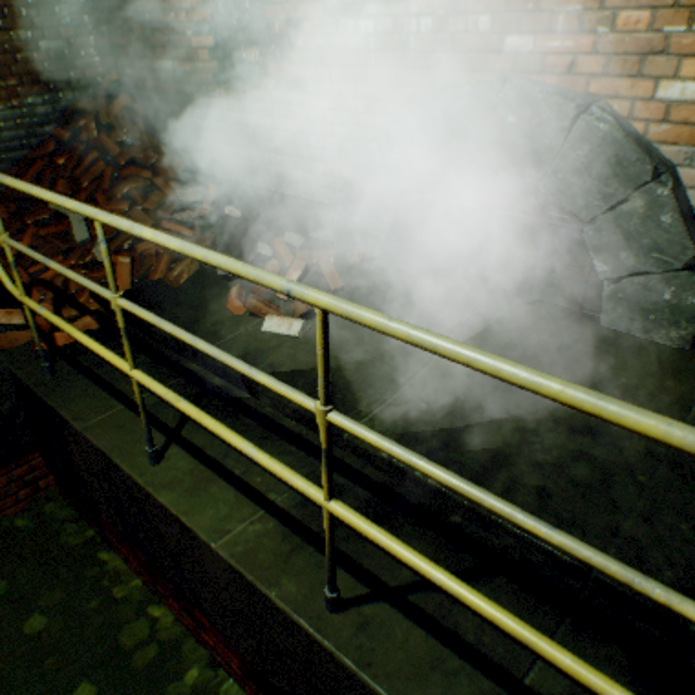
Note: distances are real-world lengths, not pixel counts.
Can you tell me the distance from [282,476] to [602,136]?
218cm

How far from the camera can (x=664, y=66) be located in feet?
9.06

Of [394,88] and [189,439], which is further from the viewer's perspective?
[394,88]

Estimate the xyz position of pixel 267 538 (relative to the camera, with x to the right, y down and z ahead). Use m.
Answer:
(-0.35, 0.83, 2.52)

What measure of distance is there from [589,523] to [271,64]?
3707mm

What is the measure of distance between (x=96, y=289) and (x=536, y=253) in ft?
7.75

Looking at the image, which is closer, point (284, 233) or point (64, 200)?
point (64, 200)

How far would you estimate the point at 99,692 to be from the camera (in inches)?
220

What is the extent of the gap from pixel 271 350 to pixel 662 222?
2.21 metres

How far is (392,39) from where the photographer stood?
3599 mm

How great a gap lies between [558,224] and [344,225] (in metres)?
1.48

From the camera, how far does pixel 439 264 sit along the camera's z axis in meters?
3.85

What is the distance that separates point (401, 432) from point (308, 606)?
1025mm

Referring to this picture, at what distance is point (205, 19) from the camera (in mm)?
4591

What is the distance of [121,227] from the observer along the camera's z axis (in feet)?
7.08

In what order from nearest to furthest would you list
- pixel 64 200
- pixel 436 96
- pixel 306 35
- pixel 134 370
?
pixel 64 200, pixel 134 370, pixel 436 96, pixel 306 35

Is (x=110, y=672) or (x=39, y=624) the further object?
(x=110, y=672)

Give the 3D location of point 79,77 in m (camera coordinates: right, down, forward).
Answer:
(-2.69, -2.70, 5.76)

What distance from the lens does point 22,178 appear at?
5.49 meters

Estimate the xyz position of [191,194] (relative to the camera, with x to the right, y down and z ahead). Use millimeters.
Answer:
(-1422, -1379, 5227)

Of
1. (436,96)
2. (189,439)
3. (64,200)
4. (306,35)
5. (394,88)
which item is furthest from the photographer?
(306,35)

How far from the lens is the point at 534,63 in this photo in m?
3.12

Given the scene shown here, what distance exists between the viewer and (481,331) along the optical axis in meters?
3.45
